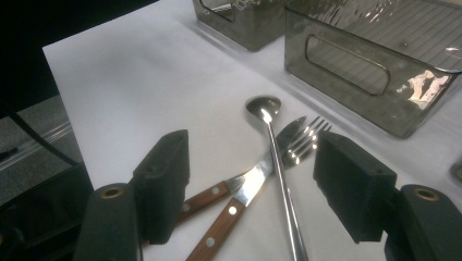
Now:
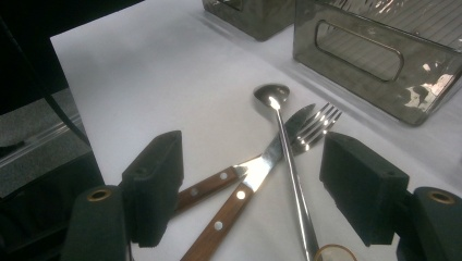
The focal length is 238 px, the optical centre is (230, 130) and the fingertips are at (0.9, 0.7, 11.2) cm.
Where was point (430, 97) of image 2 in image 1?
[417, 111]
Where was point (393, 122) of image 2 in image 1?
[383, 134]
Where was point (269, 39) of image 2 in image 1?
[261, 50]
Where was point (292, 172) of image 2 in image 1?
[283, 185]
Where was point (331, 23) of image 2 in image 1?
[320, 38]
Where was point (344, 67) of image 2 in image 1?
[334, 80]
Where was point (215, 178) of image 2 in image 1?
[207, 194]
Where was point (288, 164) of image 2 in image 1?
[279, 178]
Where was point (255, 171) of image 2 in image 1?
[248, 183]
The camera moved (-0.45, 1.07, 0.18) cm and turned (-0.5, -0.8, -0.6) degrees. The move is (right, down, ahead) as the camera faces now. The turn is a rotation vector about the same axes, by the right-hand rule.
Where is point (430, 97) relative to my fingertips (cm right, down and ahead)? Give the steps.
Same point in image 1: (417, 111)
Lens distortion: small
Corrected for the turn = (417, 111) rotated by (0.5, 0.8, 0.6) degrees = (423, 111)
Parallax in y = 111 - 97 = 14 px
Pixels from centre = 111 - 130 = -19 px
Depth = (focal length × move down - pixels from centre × move ahead) / parallax = (238 × 1.07 - (-19) × 0.18) / 14 = (254.66 - (-3.42)) / 14 = 258.08 / 14 = 18.4 cm
Right of the camera ≈ 15.7 cm
Down from the camera ≈ -2.6 cm
Offset = (right, down, depth) - fingertips = (15.7, -2.6, 18.4) - (0.9, 0.7, 11.2) = (14.8, -3.3, 7.2) cm
If I closed now, would that point be between the fingertips? no
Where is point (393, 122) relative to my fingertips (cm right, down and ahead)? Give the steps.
Same point in image 1: (383, 134)
Lens distortion: small
Corrected for the turn = (383, 134) rotated by (0.5, 0.8, 0.6) degrees = (388, 134)
Parallax in y = 134 - 122 = 12 px
Pixels from centre = 134 - 130 = 4 px
Depth = (focal length × move down - pixels from centre × move ahead) / parallax = (238 × 1.07 - 4 × 0.18) / 12 = (254.66 - 0.72) / 12 = 253.94 / 12 = 21.2 cm
Right of the camera ≈ 14.7 cm
Down from the camera ≈ -0.7 cm
Offset = (right, down, depth) - fingertips = (14.7, -0.7, 21.2) - (0.9, 0.7, 11.2) = (13.8, -1.4, 10.0) cm
If I closed now, would that point be between the fingertips? no
